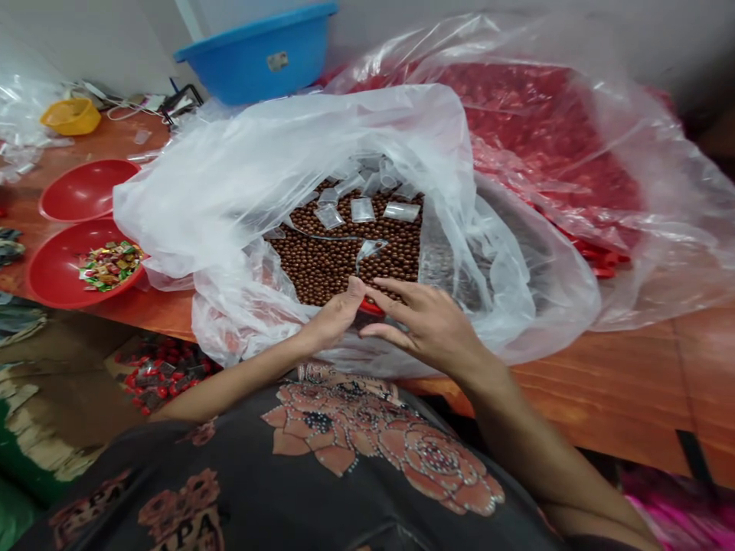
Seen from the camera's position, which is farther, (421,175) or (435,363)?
(421,175)

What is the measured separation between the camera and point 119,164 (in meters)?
0.416

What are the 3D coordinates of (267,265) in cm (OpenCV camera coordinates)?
(-18.0, -2.3, 40.2)

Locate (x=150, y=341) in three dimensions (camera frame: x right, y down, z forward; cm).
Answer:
(-74.7, 31.0, 66.2)

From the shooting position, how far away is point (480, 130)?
59.5 cm

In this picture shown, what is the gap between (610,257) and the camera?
53.6 centimetres

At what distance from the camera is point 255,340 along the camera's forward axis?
34.5 cm

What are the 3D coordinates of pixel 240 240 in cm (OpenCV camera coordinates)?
(-18.4, -6.9, 31.6)

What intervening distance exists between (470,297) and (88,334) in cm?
102.5

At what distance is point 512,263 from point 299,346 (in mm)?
295

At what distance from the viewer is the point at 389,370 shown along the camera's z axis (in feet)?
1.258

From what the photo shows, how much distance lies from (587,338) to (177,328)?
693 mm

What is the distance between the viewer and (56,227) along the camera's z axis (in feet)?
1.342

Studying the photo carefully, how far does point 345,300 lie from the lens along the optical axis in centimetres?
26.9

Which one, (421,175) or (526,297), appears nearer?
(526,297)

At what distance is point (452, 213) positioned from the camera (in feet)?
1.243

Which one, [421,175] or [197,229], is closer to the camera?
[197,229]

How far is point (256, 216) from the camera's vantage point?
31.3 cm

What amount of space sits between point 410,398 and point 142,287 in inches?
21.27

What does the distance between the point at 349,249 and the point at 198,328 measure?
30.3 cm

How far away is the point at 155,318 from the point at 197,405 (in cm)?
28.0
